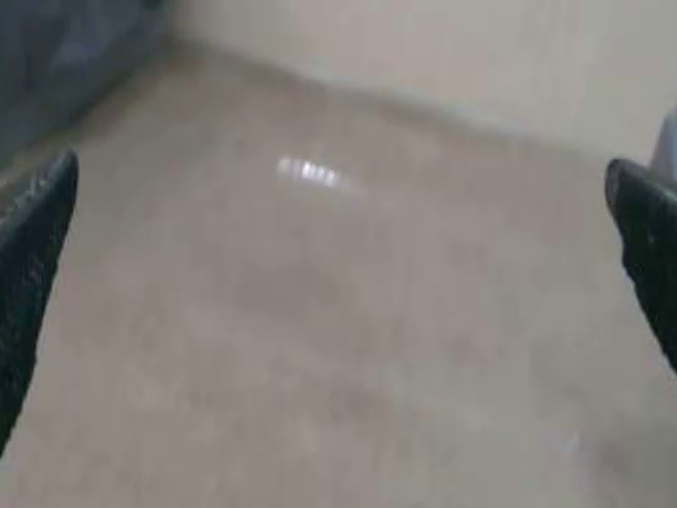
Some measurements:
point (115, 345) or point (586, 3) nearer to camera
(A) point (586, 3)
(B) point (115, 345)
(B) point (115, 345)

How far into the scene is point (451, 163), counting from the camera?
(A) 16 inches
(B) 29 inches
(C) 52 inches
(C) 52 inches

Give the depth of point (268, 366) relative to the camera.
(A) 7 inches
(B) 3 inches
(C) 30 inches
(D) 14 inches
(C) 30 inches

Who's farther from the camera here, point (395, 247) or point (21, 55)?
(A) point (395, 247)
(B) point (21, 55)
(A) point (395, 247)

